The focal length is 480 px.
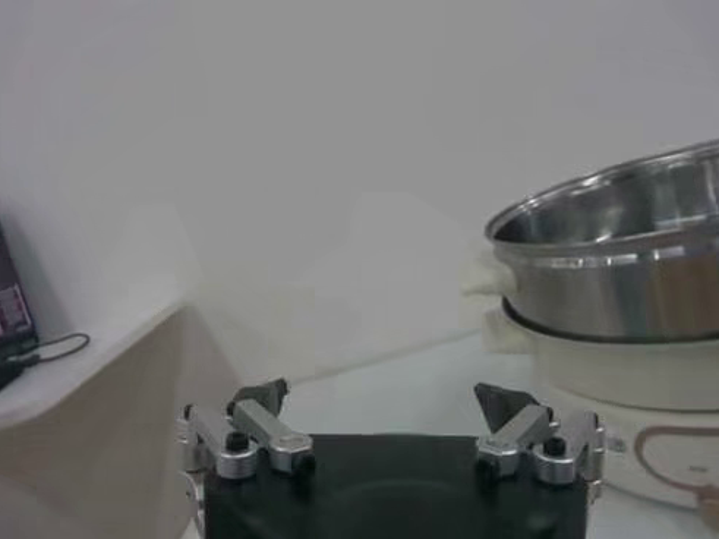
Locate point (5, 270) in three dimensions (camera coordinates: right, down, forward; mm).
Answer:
(-608, 1, 825)

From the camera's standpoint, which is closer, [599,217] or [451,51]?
[599,217]

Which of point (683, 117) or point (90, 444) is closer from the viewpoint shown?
point (683, 117)

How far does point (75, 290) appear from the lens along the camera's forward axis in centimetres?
85.8

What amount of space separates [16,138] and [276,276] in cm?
49.7

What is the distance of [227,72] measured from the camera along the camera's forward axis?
74.6 cm

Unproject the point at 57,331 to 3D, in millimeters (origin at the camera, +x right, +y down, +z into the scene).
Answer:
(-548, 113, 873)

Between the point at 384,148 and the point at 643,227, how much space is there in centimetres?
37.2

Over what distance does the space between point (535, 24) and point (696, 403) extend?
1.834ft

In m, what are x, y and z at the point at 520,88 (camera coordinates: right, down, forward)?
(0.232, -0.260, 0.696)

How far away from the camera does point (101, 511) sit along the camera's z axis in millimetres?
952

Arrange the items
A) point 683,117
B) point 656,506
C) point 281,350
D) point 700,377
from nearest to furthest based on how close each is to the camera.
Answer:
1. point 700,377
2. point 656,506
3. point 683,117
4. point 281,350

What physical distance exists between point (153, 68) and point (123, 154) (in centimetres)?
14.6

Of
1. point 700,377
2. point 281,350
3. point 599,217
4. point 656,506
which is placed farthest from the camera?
point 281,350

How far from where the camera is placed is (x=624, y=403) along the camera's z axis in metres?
0.358

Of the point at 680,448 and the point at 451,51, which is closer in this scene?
the point at 680,448

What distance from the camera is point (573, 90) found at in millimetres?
688

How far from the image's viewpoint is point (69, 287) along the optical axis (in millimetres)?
859

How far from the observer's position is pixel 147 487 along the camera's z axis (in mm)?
926

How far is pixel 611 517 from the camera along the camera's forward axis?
1.237 feet

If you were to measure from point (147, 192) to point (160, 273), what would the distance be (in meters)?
0.137

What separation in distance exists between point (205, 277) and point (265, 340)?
0.147m

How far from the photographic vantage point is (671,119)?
0.680 metres
